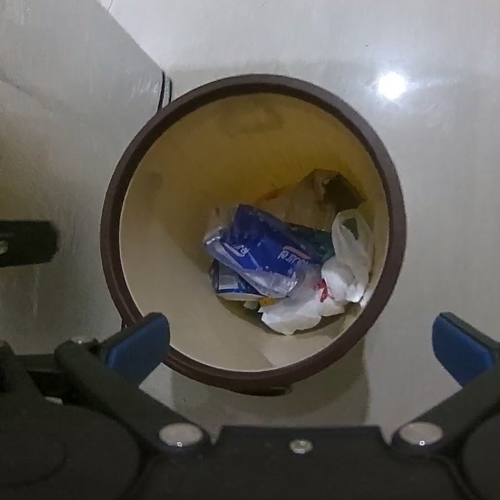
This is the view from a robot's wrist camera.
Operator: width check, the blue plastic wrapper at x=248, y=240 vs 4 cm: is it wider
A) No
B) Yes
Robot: B)
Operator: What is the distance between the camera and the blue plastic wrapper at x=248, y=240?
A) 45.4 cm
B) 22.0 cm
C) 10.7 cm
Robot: A)
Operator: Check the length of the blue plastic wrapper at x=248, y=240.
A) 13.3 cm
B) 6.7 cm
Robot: A)
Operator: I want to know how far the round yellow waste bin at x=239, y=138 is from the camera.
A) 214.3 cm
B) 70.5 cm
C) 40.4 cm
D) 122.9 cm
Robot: C)
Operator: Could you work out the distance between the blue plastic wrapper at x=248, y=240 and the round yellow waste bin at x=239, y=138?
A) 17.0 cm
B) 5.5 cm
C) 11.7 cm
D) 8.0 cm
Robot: C)
